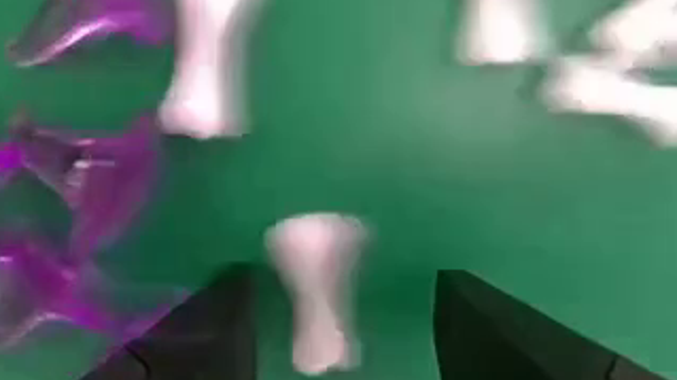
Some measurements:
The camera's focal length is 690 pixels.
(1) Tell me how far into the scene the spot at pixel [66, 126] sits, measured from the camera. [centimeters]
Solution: 10.1 centimeters
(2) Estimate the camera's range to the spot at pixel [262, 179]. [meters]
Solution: 0.109 meters
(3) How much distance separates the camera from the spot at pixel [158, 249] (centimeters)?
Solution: 10.7 centimeters
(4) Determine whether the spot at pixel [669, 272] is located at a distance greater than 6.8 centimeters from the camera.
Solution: yes
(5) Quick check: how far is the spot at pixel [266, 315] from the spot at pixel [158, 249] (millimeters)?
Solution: 21 millimeters
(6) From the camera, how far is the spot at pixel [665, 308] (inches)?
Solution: 5.0 inches
